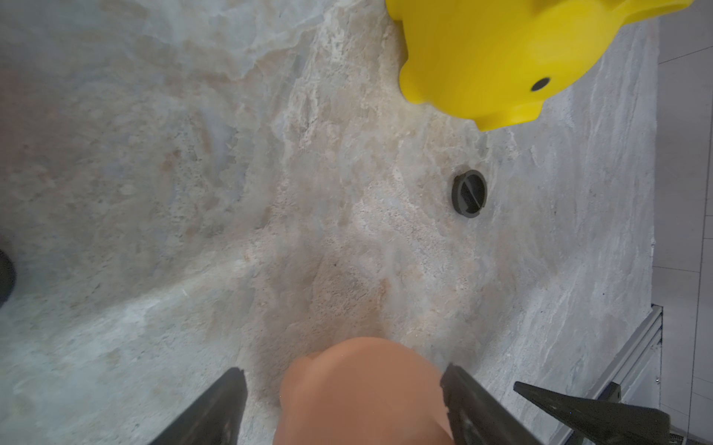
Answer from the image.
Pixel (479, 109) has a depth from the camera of 14.2 cm.
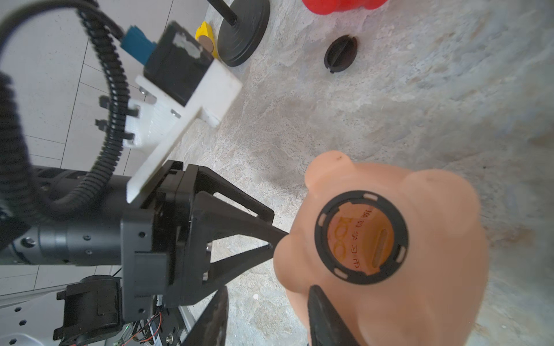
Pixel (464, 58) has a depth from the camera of 15.3 cm.
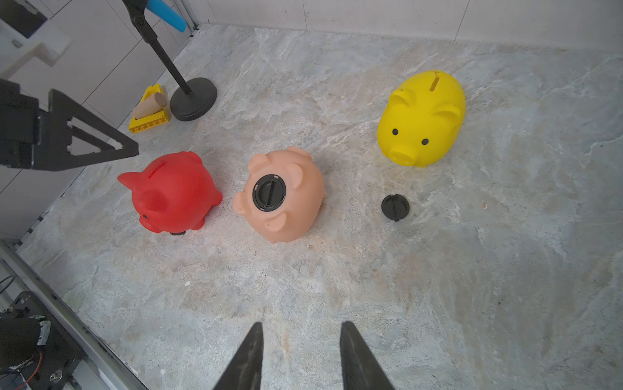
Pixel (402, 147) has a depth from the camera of 28.3 cm.
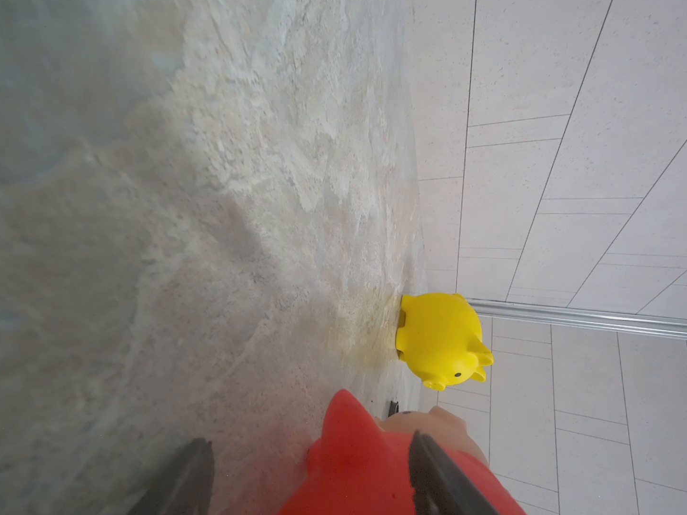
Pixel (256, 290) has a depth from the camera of 11.3 cm.
